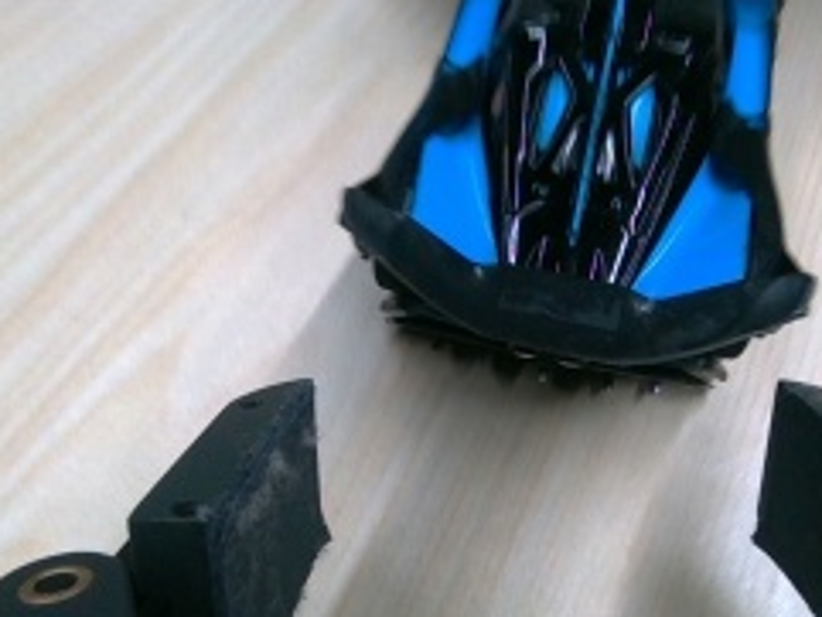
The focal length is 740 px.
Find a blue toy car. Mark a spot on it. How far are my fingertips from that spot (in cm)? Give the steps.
Where the fingertips would meet: pixel (540, 431), depth ≈ 11.4 cm
Blue toy car: pixel (564, 226), depth ≈ 10.0 cm
Forward = object depth - fingertip depth = 10.0 - 11.4 = -1.4 cm
Right of the fingertips ≈ 0.2 cm
Down from the fingertips ≈ -2.8 cm
Distance = sqrt(forward^2 + right^2 + down^2) = sqrt((-1.4)^2 + 0.2^2 + (-2.8)^2) = 3.1 cm
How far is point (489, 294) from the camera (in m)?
0.09
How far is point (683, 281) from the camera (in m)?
0.09
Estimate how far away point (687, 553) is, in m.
0.12
